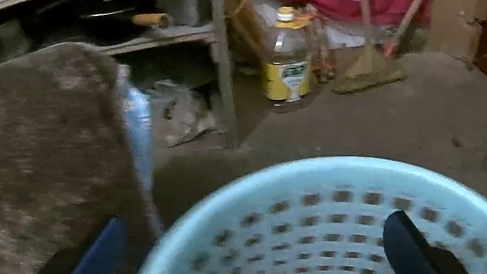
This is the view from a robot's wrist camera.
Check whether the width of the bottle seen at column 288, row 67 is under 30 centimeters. Yes
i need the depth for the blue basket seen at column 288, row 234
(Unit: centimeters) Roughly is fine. I'd say 25 centimeters.
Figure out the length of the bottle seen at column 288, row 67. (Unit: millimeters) It comes to about 337 millimeters.
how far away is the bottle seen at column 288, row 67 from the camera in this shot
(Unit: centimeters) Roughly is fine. Somewhere near 104 centimeters.
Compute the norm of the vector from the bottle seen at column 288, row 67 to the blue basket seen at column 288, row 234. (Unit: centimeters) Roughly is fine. That's roughly 83 centimeters.
